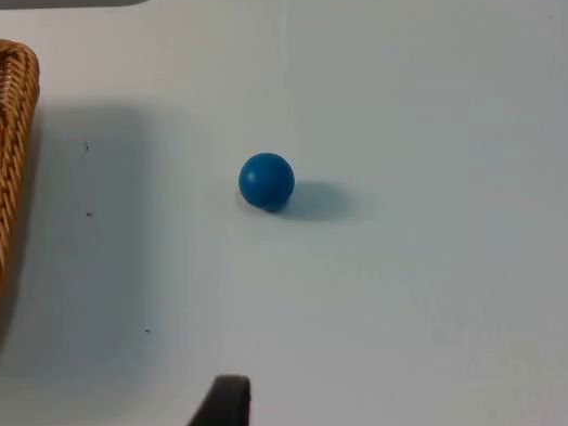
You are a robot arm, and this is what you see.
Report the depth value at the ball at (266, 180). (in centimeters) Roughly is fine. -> 47
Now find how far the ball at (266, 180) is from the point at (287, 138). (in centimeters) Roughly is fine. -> 9
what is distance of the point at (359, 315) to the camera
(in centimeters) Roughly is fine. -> 43
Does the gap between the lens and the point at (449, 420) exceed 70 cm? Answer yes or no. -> No.
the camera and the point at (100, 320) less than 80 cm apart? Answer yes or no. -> Yes.
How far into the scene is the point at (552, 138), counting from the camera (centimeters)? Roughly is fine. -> 56
